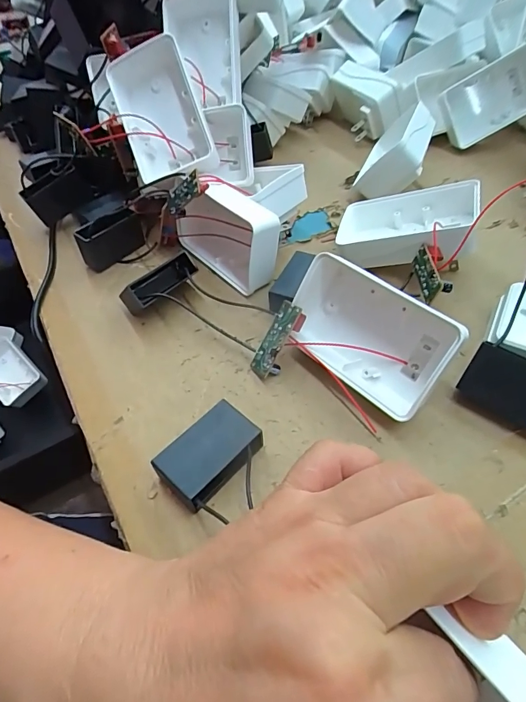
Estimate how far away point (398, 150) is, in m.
0.33
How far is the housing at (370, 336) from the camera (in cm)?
22.7
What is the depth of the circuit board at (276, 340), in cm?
23.9
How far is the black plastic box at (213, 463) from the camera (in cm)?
20.1
